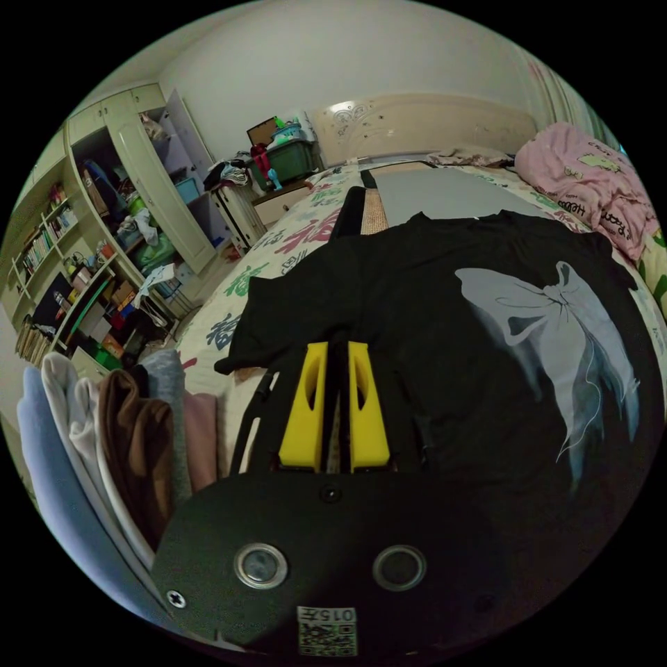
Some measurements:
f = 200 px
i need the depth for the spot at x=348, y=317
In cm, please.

19.7 cm

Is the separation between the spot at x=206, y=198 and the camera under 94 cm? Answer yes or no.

no

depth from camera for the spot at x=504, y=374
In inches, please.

4.7 in

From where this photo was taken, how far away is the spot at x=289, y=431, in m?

0.069 m

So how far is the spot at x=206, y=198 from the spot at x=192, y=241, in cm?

55.9 cm

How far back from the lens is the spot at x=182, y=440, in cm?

12.2 cm

